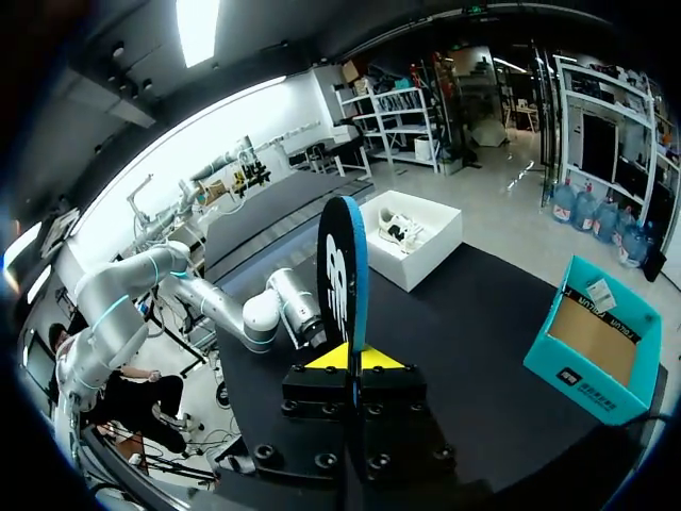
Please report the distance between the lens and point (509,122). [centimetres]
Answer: 409.8cm.
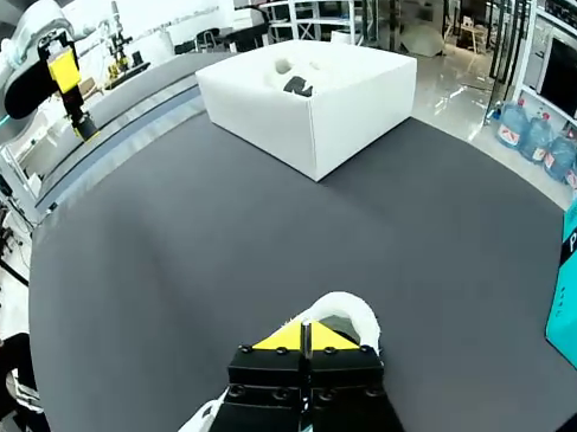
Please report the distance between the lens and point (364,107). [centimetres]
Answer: 34.6cm.
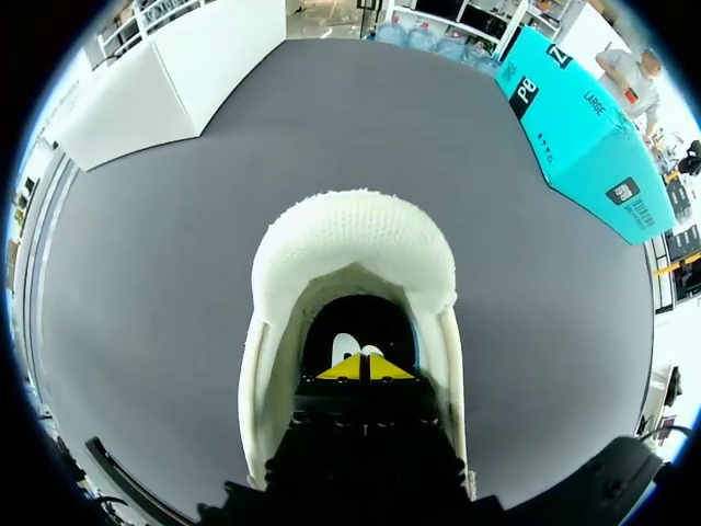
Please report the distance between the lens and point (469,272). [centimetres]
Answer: 16.4cm.
